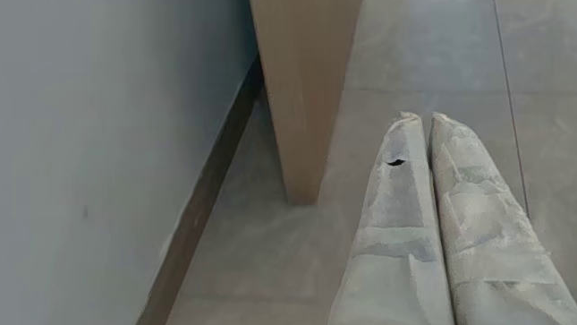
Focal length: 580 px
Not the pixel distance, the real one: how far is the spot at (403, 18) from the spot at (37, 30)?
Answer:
1190 mm.
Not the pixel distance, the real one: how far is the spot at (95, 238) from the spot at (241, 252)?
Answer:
321 mm.
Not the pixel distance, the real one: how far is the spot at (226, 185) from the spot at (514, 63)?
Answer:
787 mm.
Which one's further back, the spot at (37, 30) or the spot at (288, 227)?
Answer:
The spot at (288, 227).
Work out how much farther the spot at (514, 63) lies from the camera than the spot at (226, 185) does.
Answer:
222 mm.
